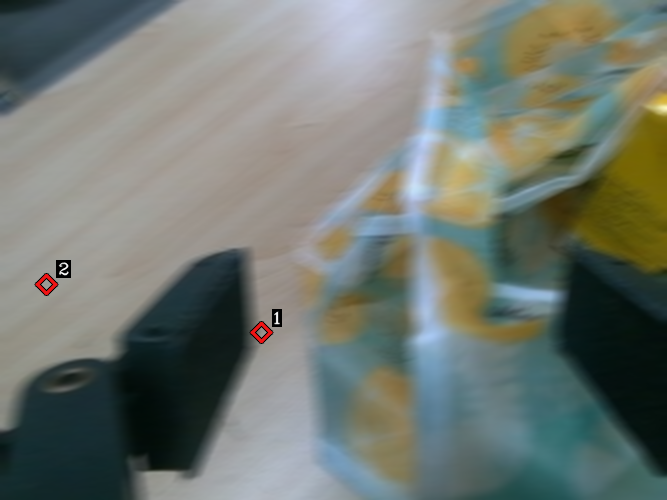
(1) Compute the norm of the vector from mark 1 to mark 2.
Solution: 14.1 cm
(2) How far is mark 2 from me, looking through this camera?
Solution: 28.0 cm
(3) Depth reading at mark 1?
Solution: 24.3 cm
